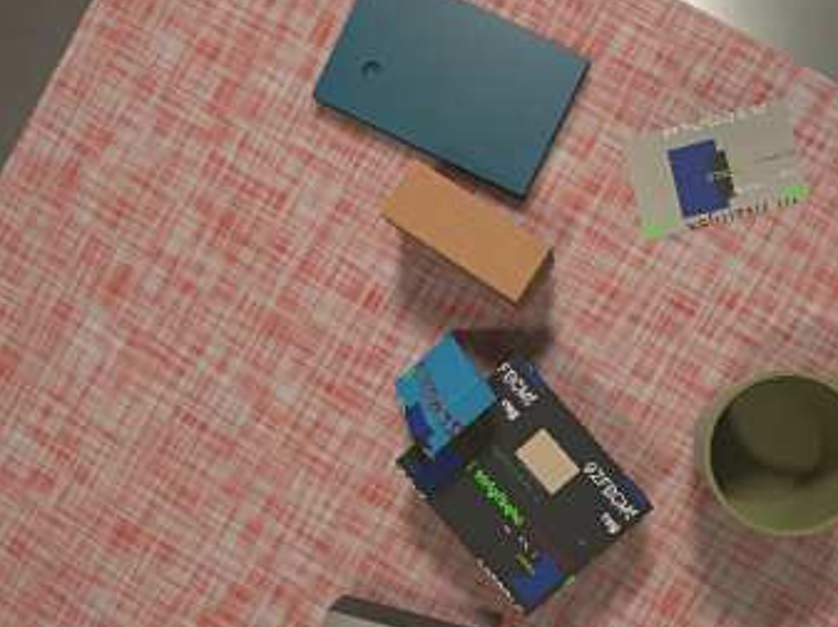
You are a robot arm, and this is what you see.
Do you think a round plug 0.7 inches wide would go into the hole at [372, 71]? No
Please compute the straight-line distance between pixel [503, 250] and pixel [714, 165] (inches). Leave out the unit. 5.1
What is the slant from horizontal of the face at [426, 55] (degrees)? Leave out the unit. 0
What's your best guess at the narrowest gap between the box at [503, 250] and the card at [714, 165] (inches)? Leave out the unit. 1.9
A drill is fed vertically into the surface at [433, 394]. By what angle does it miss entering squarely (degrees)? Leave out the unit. 65
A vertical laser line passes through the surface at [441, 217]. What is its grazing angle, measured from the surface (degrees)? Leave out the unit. 90
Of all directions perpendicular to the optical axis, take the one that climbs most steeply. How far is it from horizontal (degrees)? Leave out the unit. 10
